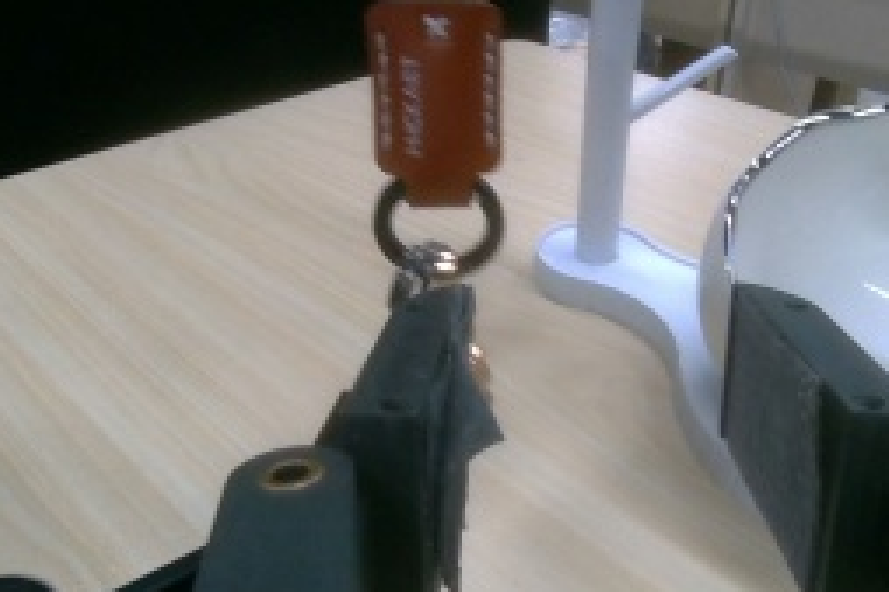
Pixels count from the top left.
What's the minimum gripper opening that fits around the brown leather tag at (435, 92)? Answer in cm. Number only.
2.4

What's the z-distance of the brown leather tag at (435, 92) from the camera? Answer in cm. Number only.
13.9

